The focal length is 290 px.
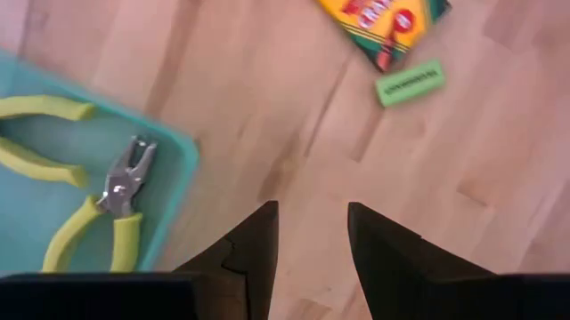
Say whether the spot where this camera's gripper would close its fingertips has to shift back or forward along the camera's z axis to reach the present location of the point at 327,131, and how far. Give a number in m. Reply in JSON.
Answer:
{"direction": "forward", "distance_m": 0.125}

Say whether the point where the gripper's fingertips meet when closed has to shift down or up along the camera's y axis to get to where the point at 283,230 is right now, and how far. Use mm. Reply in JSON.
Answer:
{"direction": "down", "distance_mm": 39}

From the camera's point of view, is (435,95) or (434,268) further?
(435,95)

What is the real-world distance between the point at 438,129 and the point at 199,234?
219 millimetres

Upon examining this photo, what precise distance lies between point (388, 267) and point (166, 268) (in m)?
0.223

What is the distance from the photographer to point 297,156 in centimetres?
23.6

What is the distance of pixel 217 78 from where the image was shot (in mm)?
224

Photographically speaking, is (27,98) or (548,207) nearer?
(27,98)

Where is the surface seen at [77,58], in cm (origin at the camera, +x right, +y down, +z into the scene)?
(-15.9, -7.9, 21.6)

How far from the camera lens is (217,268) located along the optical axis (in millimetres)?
60

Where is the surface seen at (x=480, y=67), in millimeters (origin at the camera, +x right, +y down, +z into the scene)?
(158, -78, 234)

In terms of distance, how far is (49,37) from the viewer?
0.213m

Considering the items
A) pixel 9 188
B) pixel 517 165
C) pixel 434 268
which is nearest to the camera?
pixel 434 268

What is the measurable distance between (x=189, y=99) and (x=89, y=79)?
0.250 ft

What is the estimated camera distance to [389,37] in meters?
0.217

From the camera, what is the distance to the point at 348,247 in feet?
0.820

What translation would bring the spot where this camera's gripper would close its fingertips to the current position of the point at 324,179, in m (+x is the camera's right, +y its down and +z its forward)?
(0.021, -0.005, 0.131)

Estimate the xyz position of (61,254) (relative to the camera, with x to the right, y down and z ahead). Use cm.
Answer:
(-17.1, 7.0, 21.6)

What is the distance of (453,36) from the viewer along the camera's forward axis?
229 mm

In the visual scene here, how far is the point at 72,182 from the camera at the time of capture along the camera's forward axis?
209 millimetres

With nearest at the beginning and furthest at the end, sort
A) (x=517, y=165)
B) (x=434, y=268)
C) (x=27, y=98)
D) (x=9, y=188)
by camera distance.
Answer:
(x=434, y=268), (x=27, y=98), (x=9, y=188), (x=517, y=165)

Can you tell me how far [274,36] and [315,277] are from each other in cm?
20.4

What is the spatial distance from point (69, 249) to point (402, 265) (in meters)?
0.252

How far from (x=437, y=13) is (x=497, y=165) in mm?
137

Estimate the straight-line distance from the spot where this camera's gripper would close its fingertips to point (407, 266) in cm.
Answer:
4.9

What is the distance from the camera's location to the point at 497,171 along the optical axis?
0.247 m

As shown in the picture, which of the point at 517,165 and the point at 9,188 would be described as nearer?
the point at 9,188
